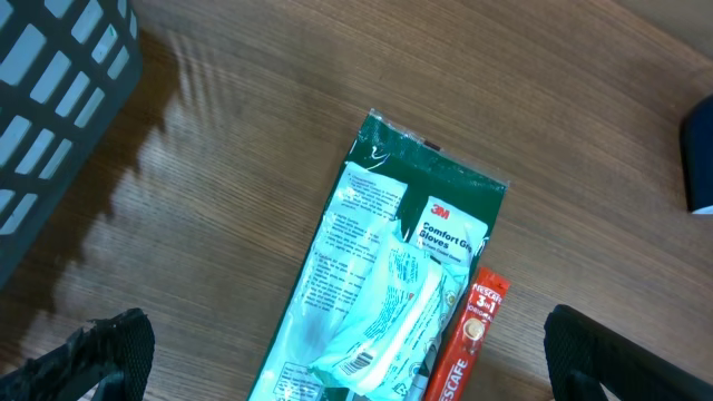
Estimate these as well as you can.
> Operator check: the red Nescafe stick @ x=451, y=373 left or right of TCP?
right
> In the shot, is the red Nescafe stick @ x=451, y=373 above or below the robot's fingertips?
below
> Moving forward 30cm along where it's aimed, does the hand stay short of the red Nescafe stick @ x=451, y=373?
no
